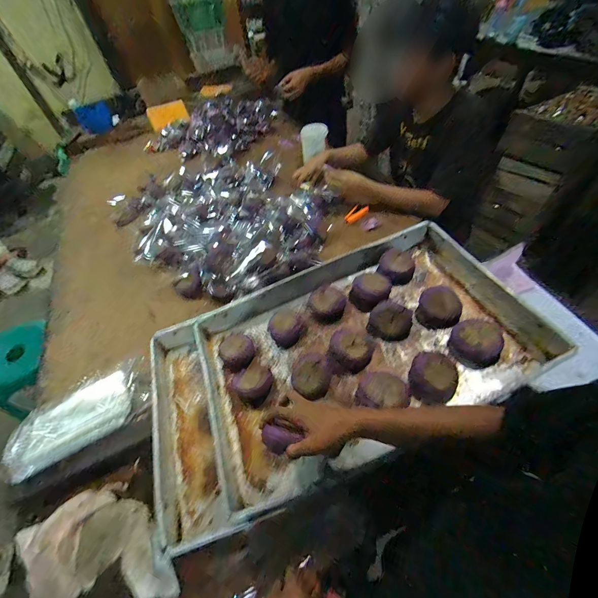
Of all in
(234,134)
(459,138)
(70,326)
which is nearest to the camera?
(70,326)

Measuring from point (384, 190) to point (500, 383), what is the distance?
719 mm

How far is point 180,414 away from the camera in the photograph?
0.610 metres

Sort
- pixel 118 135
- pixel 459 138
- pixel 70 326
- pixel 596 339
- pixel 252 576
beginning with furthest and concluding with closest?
pixel 118 135 → pixel 459 138 → pixel 70 326 → pixel 596 339 → pixel 252 576

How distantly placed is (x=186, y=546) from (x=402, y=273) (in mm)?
643

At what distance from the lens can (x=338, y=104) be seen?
1595mm

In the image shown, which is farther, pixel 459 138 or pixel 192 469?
pixel 459 138

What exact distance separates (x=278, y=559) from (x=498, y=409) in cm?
42.2

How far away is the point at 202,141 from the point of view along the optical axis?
4.678ft

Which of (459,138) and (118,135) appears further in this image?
(118,135)

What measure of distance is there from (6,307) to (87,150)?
1.115 meters

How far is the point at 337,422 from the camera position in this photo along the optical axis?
0.423m

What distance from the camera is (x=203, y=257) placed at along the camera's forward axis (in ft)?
2.879

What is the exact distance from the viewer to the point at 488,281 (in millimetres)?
596

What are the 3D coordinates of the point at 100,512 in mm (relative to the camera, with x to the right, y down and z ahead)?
(-320, 346, 483)

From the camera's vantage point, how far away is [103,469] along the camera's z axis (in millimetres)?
580

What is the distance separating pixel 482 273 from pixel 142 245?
3.150 feet

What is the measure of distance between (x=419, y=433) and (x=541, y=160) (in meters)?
1.414

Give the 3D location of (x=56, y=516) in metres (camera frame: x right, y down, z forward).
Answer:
(-0.403, 0.361, 0.497)

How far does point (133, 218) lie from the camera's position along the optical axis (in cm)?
116.9

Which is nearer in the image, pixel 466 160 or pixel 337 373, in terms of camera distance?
pixel 337 373

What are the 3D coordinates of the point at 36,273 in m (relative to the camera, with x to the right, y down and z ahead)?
(-1.750, -0.167, 1.993)

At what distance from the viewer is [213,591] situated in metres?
0.486
